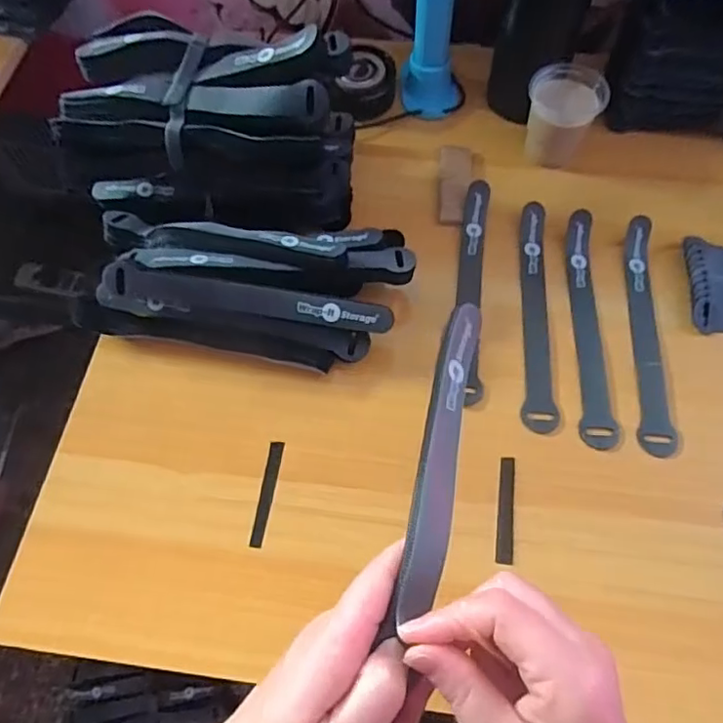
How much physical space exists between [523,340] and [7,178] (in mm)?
985

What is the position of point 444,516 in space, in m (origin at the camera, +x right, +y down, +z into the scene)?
(0.039, 0.074, 0.269)

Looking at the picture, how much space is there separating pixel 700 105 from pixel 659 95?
4.1cm

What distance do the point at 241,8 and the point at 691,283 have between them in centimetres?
57.8

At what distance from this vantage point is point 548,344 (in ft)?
1.433

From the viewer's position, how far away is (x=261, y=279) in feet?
1.389

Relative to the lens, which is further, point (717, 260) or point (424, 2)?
point (424, 2)

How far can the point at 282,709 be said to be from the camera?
8.77 inches

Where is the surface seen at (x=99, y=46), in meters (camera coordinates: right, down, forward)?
(-0.204, -0.245, 0.446)

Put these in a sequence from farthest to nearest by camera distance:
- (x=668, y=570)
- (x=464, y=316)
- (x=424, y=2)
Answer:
(x=424, y=2) → (x=668, y=570) → (x=464, y=316)

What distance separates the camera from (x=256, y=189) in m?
0.462

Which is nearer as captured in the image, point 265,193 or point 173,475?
point 173,475

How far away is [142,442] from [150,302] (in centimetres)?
10.2

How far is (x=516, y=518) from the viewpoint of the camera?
1.238ft

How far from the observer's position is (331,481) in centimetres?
39.4

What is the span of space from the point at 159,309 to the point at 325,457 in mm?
166

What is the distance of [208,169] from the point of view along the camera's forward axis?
0.449m

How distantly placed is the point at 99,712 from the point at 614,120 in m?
0.933

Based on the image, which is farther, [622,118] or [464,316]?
[622,118]

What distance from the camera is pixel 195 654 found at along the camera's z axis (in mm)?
347

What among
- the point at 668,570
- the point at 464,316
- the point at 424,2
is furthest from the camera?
the point at 424,2

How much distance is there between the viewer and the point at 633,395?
0.419 m

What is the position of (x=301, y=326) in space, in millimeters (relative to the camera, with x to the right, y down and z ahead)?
(-44, -26, 418)
